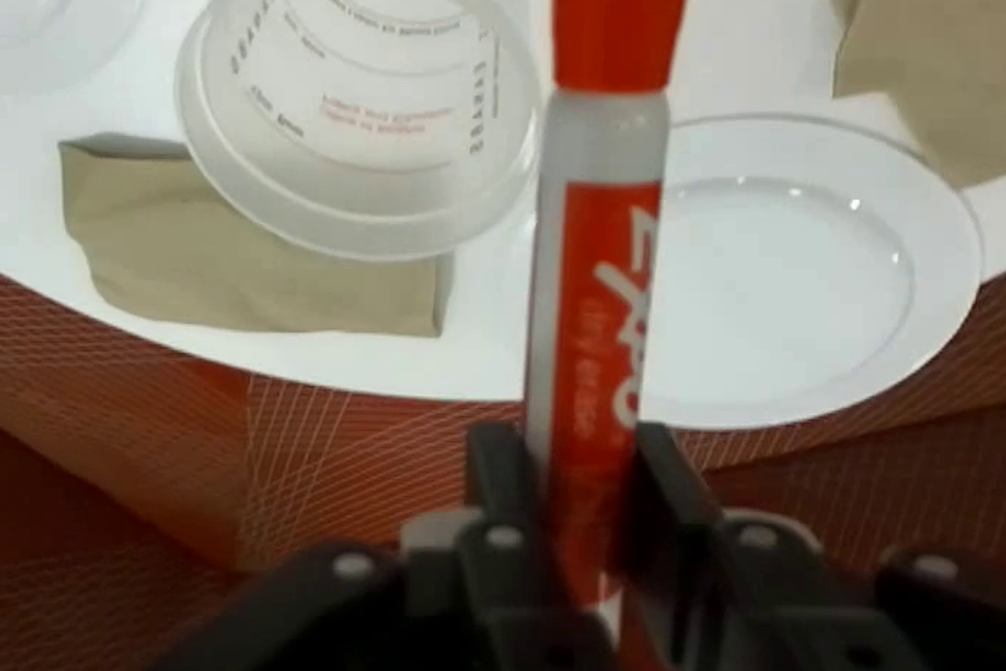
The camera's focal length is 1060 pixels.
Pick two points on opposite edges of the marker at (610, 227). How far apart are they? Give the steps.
Physical size ≈ 1.6 cm
Opposite edges: (537, 219), (655, 233)
Size in the image = √((655 - 537)² + (233 - 219)²) = 119 px
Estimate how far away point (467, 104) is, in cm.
31.8
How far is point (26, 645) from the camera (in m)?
1.202
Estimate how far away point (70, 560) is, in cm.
127.4
